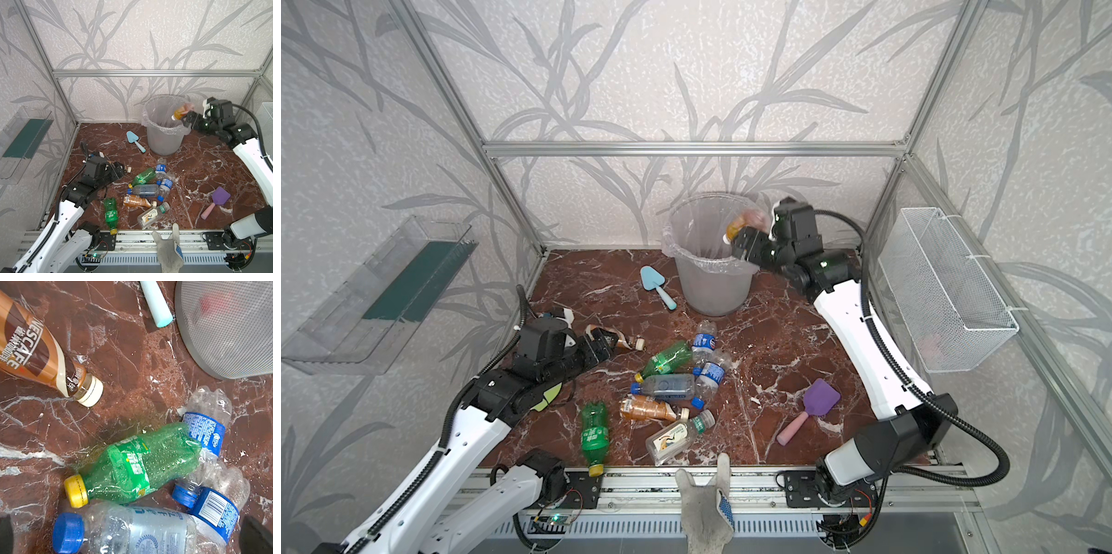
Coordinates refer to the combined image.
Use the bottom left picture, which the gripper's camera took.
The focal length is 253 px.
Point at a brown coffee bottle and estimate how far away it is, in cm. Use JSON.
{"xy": [1, 336], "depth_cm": 20.8}
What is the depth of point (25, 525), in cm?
24.7
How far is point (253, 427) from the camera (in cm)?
48.0
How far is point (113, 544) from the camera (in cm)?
23.7
